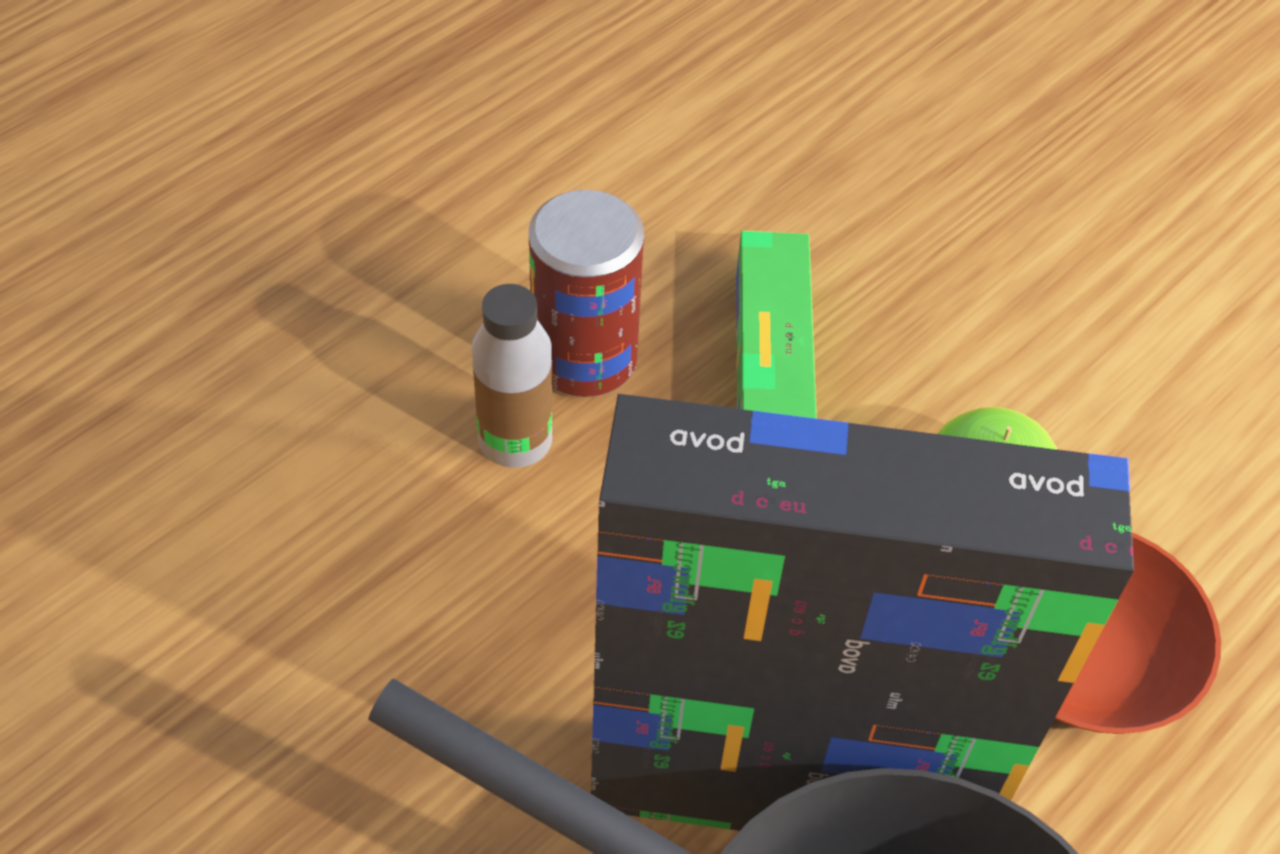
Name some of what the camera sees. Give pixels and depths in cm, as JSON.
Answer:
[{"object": "can", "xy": [588, 288], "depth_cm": 94.2}, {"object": "box", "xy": [835, 604], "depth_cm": 67.1}]

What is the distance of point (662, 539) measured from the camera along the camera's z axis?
64.9cm

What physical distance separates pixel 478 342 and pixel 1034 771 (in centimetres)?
38.2

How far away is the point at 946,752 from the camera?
2.507ft

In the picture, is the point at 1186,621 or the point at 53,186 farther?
the point at 53,186

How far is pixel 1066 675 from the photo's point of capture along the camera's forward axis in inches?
27.28

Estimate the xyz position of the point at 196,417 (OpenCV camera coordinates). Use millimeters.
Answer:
(-269, -6, 1011)

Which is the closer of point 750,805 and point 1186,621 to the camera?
point 750,805

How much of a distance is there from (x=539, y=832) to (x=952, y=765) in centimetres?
22.3

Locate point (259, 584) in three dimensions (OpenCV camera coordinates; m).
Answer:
(-0.216, 0.089, 0.945)

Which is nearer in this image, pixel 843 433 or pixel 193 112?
pixel 843 433

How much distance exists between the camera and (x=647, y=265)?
43.13 inches

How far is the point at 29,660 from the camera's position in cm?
91.2

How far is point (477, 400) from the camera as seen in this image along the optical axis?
0.964 meters

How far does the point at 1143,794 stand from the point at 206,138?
0.739 m

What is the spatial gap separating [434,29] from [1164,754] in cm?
71.5

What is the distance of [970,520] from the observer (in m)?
0.633

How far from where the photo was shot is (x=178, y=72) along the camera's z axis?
3.893ft
